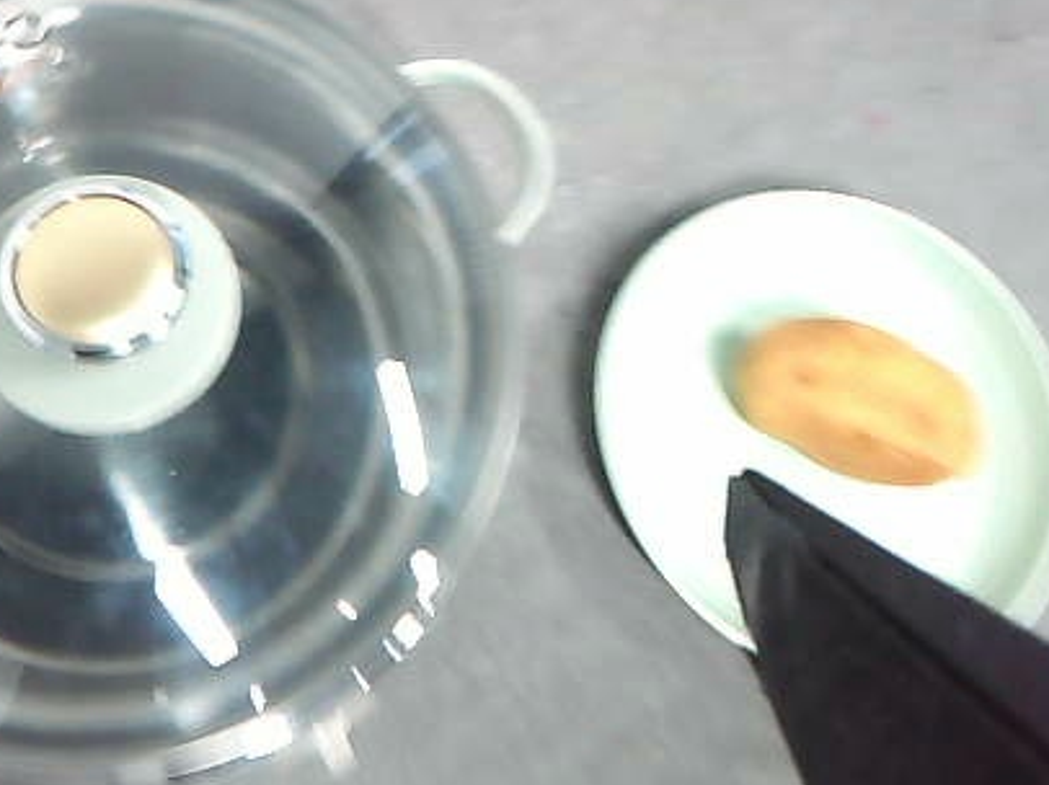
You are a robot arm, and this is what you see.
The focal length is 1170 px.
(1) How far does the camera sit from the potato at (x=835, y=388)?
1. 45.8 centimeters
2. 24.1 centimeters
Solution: 1.
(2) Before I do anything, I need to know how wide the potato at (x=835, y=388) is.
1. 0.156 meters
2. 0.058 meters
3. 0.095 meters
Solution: 2.
